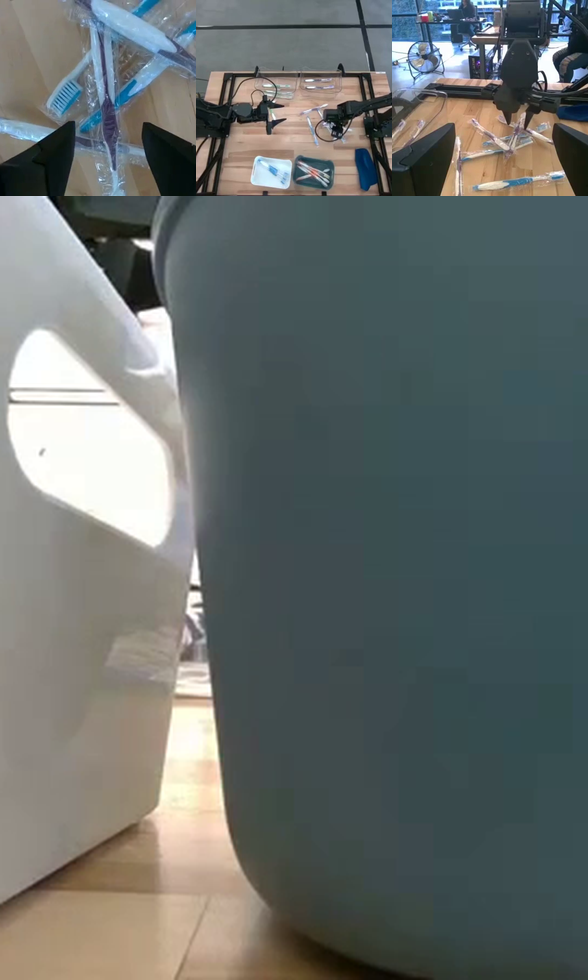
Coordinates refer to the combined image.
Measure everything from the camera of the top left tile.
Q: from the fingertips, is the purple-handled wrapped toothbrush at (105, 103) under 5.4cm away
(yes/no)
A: Yes.
